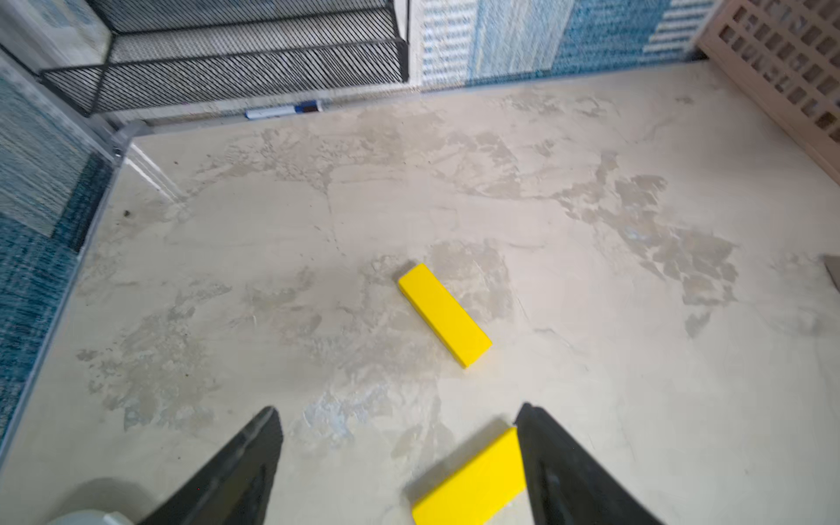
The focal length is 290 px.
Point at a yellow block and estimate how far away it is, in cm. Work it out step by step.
Position in the image: (447, 318)
Endpoints: (409, 271), (479, 357)
Apparent size = sqrt((479 - 409)**2 + (357 - 271)**2) = 111 px
Actual size ~ 9.2 cm
Distance from the camera = focal length * actual size / apparent size = 290 * 9.2 / 111 = 24.0 cm
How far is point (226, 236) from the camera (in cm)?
31.5
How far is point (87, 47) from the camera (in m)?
0.343
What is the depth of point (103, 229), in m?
0.323
